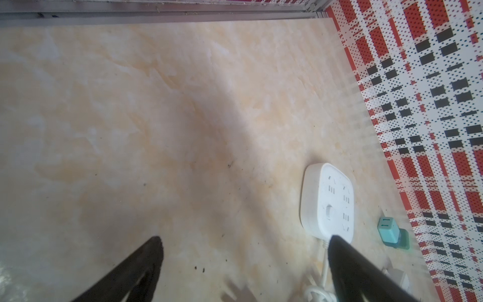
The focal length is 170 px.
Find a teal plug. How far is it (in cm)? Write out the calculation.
Position in the image: (388, 229)
Endpoints: (377, 228), (399, 231)
Span in the image = √((399 - 377)² + (231 - 228)²) = 22 px
True span ≈ 4.6 cm
Depth = focal length × true span / span in the image = 170 × 4.6 / 22 = 35.5 cm
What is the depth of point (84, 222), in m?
0.114
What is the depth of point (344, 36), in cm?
48.4
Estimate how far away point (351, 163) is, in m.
0.361
